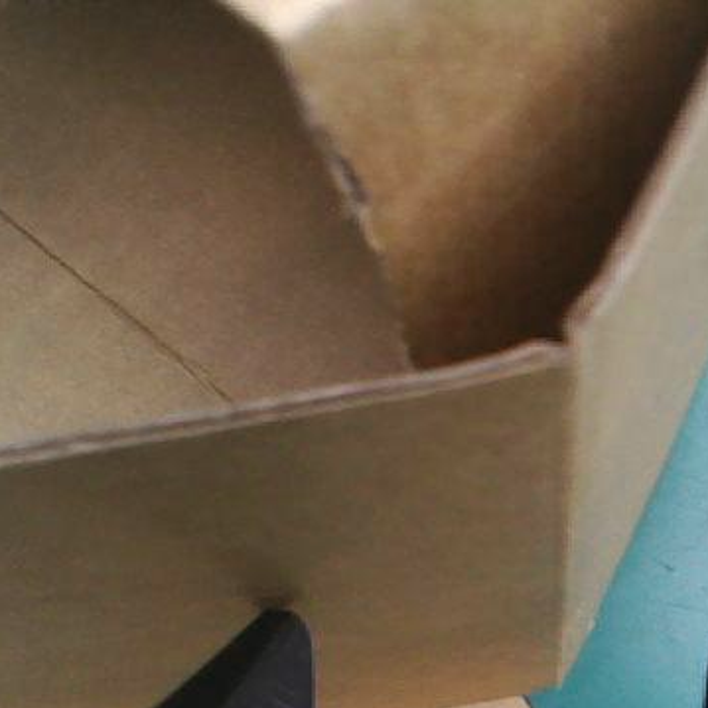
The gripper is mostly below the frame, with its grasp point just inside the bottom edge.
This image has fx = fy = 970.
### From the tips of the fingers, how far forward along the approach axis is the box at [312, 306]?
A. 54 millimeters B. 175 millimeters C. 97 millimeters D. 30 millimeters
B

